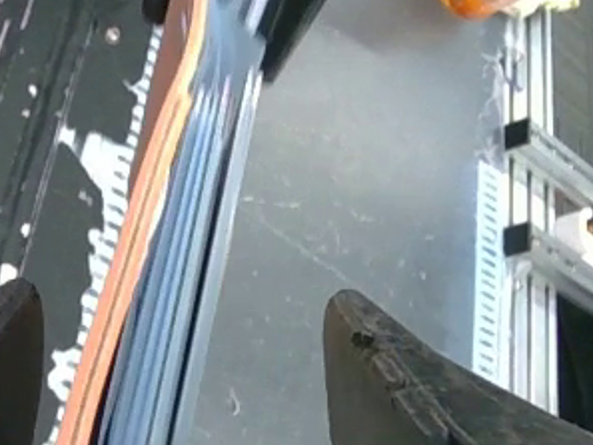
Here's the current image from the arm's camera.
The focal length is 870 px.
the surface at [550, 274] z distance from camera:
835 mm
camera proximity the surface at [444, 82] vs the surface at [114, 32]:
The surface at [114, 32]
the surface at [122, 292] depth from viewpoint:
115 mm
